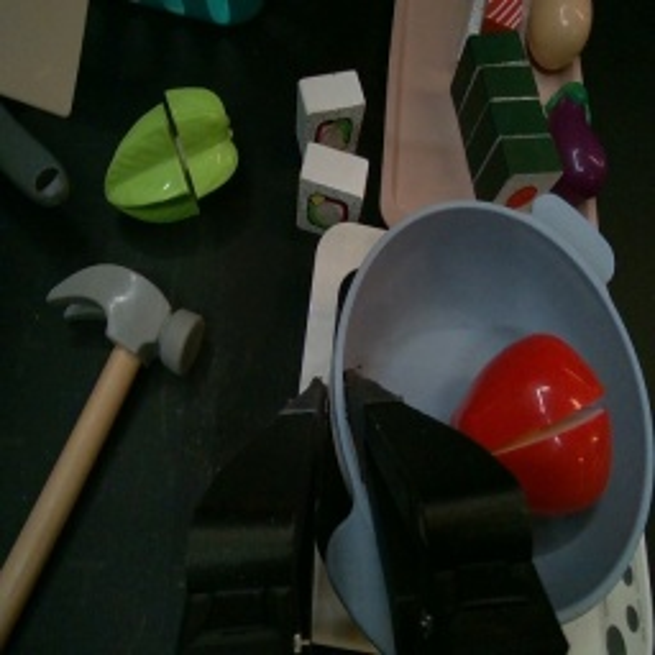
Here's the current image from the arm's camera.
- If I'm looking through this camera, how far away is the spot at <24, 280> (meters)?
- 0.224 meters
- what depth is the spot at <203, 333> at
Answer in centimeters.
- 22.8 centimeters
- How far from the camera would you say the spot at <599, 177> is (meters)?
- 0.259 meters
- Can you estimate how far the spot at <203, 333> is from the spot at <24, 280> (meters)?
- 0.103 meters
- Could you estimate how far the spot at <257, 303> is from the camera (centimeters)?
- 23.8 centimeters
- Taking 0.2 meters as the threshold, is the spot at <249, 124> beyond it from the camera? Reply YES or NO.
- YES
